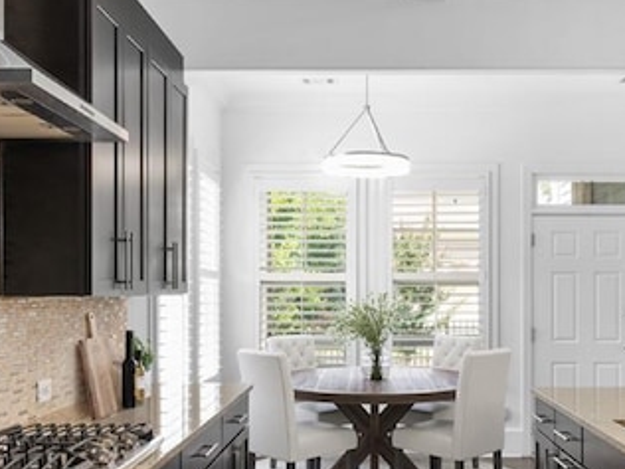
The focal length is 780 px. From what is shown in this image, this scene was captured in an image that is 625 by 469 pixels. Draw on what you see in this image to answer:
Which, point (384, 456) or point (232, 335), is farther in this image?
point (232, 335)

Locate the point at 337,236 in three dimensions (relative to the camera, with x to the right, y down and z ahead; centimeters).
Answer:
(21, 2, 633)

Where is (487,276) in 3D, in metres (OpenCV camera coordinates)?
(1.43, 0.34, 6.23)

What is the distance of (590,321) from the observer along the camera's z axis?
20.2 feet

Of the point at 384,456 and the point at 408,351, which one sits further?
the point at 408,351

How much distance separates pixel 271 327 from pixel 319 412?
1.39m

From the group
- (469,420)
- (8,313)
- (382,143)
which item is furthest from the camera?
(382,143)

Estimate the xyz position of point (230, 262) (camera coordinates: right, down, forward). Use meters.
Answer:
(-0.66, 0.23, 6.33)

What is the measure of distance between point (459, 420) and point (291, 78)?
268 cm

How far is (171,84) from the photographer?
342 centimetres

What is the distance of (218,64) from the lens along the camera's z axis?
4044 millimetres

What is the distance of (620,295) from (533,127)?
1.55 metres

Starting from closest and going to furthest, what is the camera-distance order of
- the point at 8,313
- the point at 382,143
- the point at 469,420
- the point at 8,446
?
the point at 8,446
the point at 8,313
the point at 469,420
the point at 382,143

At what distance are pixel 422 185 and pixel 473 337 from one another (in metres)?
1.31

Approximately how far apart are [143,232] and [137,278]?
7.6 inches

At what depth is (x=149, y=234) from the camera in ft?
10.2

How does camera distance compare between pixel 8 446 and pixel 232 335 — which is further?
pixel 232 335

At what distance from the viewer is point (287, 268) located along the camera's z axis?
20.8 feet

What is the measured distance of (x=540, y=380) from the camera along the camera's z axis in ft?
20.2

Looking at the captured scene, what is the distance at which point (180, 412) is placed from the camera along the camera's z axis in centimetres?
295

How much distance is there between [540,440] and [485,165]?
3308 millimetres

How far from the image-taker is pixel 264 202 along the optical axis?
640 centimetres

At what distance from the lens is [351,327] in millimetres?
5023
